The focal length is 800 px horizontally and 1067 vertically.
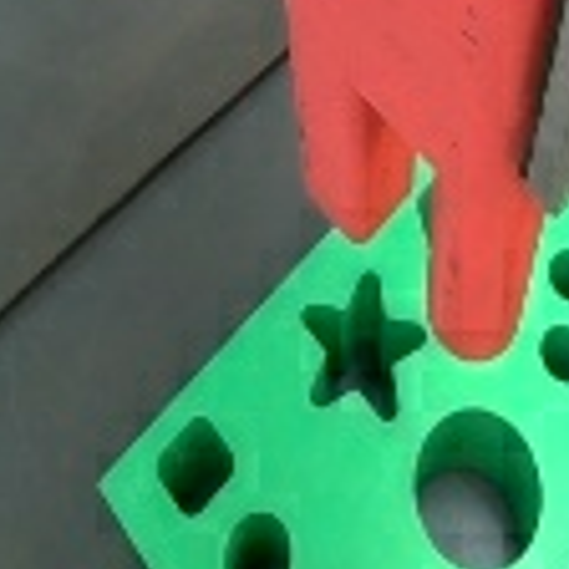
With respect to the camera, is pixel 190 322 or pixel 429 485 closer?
pixel 429 485

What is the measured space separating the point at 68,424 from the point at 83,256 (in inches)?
2.90

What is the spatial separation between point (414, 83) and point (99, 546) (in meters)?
0.284

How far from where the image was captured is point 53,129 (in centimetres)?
43.0

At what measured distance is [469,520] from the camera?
36.8 centimetres

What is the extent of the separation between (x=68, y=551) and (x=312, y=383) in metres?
0.127

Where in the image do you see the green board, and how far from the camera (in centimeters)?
(215, 459), 36.4 centimeters

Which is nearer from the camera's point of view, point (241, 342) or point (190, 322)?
point (241, 342)

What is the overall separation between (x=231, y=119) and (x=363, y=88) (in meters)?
0.321

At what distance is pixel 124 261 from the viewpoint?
44.3 cm

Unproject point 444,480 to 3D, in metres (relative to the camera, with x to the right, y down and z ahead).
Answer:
(0.076, 0.068, 0.376)

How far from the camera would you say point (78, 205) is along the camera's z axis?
44.2cm

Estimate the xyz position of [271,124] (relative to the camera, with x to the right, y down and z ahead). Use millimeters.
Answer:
(-7, -72, 474)

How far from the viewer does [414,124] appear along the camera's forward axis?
0.153 meters

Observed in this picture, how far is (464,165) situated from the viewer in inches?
5.83

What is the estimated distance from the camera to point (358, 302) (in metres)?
0.378

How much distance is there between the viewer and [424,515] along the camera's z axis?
1.215 ft

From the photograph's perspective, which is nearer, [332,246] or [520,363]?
[520,363]
